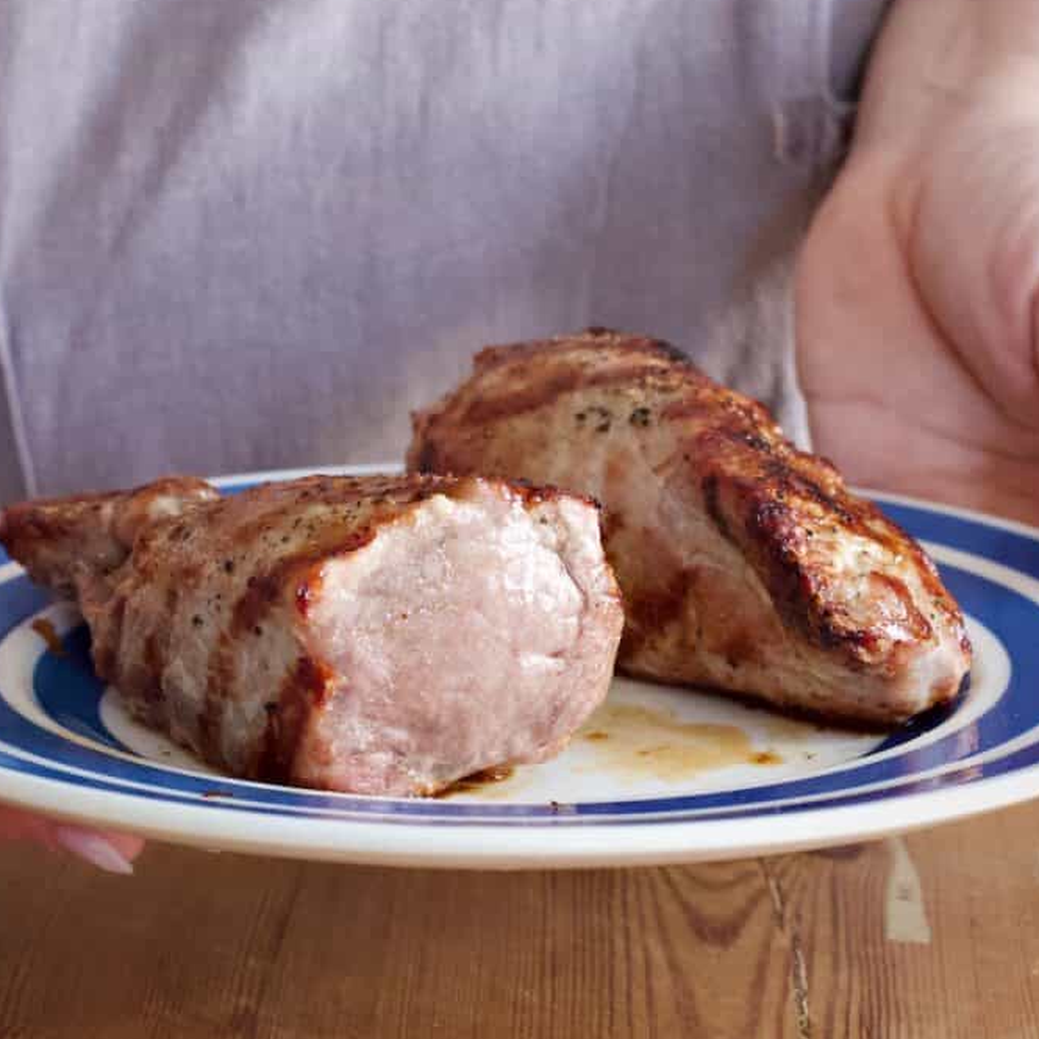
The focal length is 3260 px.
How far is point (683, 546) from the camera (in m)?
0.584
